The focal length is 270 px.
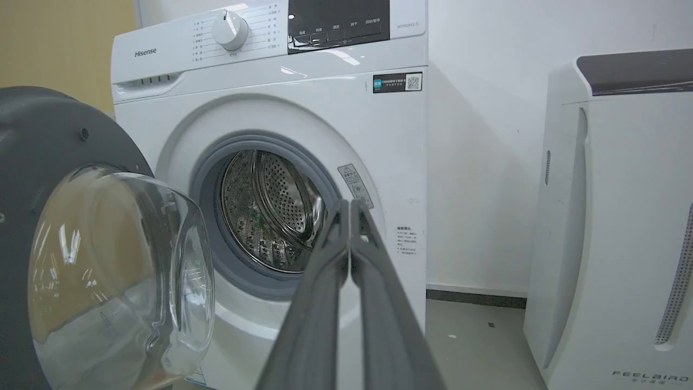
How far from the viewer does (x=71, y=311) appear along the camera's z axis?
214 mm

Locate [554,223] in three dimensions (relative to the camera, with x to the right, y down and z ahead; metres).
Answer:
(0.464, 0.071, 0.579)

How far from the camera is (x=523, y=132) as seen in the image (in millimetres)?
775

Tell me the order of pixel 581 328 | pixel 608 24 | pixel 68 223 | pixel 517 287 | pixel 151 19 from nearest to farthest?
pixel 68 223 → pixel 581 328 → pixel 608 24 → pixel 517 287 → pixel 151 19

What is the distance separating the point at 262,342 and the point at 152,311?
1.185 feet

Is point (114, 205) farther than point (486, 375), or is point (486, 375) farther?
point (486, 375)

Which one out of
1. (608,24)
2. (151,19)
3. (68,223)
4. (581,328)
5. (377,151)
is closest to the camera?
(68,223)

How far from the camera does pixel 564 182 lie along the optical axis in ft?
1.746

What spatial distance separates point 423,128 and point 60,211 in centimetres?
40.8

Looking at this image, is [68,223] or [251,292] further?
[251,292]

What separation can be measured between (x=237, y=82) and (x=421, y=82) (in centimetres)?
29.4

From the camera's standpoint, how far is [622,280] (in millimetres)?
474

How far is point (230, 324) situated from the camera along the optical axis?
0.572 m

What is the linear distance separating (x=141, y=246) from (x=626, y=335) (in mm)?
841

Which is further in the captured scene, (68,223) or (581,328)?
(581,328)

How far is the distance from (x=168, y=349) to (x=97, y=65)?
114.3 centimetres

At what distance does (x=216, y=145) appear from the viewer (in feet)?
1.619

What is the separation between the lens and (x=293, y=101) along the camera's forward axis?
41.5 cm

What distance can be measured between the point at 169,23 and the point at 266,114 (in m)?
0.250

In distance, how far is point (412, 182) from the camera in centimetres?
38.9

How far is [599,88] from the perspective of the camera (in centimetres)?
43.3

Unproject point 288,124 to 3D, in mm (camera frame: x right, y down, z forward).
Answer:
(-94, -111, 440)

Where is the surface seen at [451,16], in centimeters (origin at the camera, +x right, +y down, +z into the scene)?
(30.6, -50.4, 75.5)
